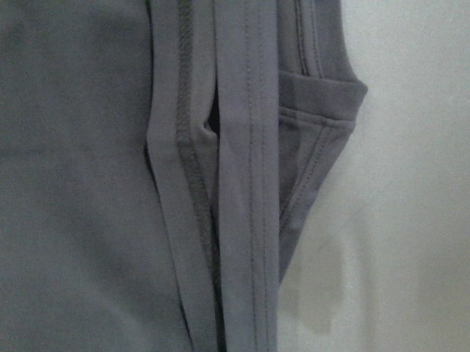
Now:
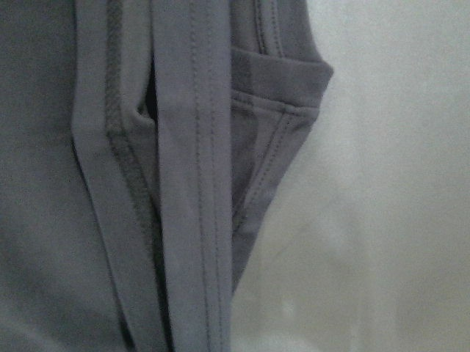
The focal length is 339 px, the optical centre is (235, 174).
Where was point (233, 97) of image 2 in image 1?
[280, 113]
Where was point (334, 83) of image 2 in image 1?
[368, 99]
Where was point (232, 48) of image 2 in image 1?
[279, 71]
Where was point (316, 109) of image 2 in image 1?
[353, 122]
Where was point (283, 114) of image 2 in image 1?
[323, 126]
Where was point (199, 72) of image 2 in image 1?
[254, 93]
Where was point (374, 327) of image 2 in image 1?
[408, 317]
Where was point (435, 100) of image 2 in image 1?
[460, 112]
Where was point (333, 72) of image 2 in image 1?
[367, 89]
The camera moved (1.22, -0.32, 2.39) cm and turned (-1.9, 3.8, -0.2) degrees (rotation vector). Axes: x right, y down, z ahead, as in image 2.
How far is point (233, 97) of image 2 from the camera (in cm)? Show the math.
Same point in image 1: (280, 113)
Lens distortion: small
Corrected for the turn = (280, 113) rotated by (1.9, -3.8, 0.2) degrees = (258, 102)
Parallax in x = 258 − 233 = 25 px
Pixels from centre = 258 − 235 = 23 px
Depth = (focal length × move right − pixels from centre × move ahead) / parallax = (339 × 1.22 − 23 × 2.39) / 25 = (413.58 − 54.97) / 25 = 358.61 / 25 = 14.3 cm
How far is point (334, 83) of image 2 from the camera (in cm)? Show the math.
Same point in image 1: (368, 99)
Lens distortion: small
Corrected for the turn = (368, 99) rotated by (1.9, -3.8, 0.2) degrees = (344, 89)
Parallax in x = 344 − 334 = 10 px
Pixels from centre = 344 − 235 = 109 px
Depth = (focal length × move right − pixels from centre × move ahead) / parallax = (339 × 1.22 − 109 × 2.39) / 10 = (413.58 − 260.51) / 10 = 153.07 / 10 = 15.3 cm
